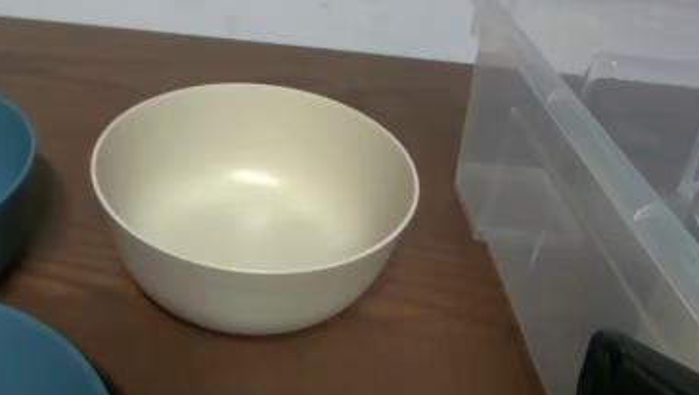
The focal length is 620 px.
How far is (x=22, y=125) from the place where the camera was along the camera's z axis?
0.31 m

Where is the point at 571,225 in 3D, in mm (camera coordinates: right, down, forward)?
(89, 11, 268)

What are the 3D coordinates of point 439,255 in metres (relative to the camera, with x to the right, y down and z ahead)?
(0.052, 0.034, 0.384)

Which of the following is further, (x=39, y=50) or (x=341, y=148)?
(x=39, y=50)

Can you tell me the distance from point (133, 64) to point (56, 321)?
11.74 inches

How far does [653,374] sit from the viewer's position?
0.08 metres

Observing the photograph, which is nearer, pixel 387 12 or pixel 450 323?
pixel 450 323

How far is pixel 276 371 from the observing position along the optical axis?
0.976ft

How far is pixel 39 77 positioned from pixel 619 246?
450 mm

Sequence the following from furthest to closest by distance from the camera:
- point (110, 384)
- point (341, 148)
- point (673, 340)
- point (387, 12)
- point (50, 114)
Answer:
1. point (387, 12)
2. point (50, 114)
3. point (341, 148)
4. point (110, 384)
5. point (673, 340)

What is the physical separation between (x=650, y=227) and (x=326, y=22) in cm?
44.1

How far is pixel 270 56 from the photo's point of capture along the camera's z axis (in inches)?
22.81

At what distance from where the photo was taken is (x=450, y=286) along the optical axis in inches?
14.37

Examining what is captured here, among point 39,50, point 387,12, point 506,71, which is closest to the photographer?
point 506,71

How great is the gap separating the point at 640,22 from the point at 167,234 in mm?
322

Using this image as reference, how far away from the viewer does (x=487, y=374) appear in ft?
1.04

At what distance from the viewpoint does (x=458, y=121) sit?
0.53 metres

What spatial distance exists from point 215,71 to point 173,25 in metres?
0.10

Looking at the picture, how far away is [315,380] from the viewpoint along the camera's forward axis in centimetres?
29.7

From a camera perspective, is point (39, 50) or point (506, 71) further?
point (39, 50)

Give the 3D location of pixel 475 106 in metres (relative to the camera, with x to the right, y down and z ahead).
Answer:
(0.076, -0.056, 0.391)

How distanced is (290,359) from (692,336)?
6.90 inches

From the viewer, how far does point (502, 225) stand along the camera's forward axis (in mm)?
361
